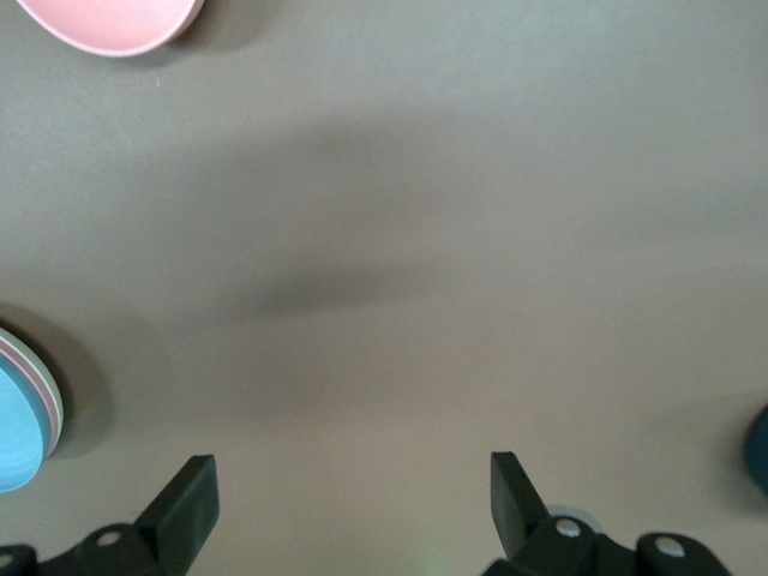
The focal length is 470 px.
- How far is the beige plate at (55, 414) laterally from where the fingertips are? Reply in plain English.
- The lateral offset of the beige plate at (55, 414) from the gripper fingertips is 12.3 in left.
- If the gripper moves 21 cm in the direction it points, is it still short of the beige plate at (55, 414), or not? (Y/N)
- Y.
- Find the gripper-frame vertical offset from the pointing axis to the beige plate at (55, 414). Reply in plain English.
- The TCP, moving up or down in the gripper's own frame to center on the beige plate at (55, 414), needs to go 3.8 in down.
